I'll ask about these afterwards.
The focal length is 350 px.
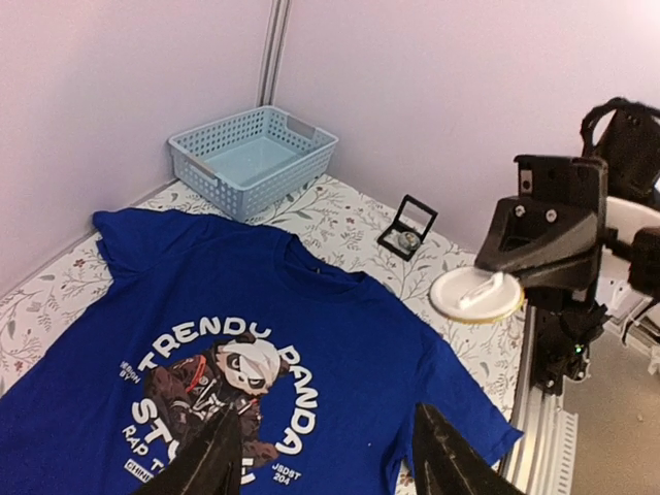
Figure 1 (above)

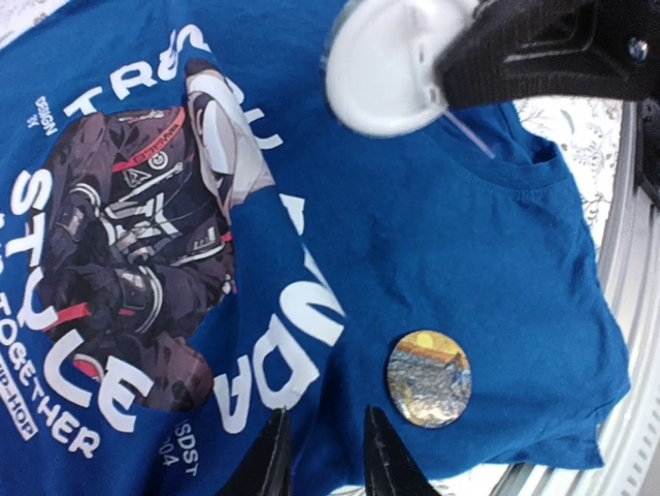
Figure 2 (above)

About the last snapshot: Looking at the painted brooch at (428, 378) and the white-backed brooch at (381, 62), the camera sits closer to the white-backed brooch.
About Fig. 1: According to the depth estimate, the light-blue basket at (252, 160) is 731 mm from the camera.
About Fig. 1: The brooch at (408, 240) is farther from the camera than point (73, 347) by 287 mm.
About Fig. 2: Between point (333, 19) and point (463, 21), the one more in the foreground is point (463, 21).
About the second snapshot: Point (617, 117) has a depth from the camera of 267 mm.
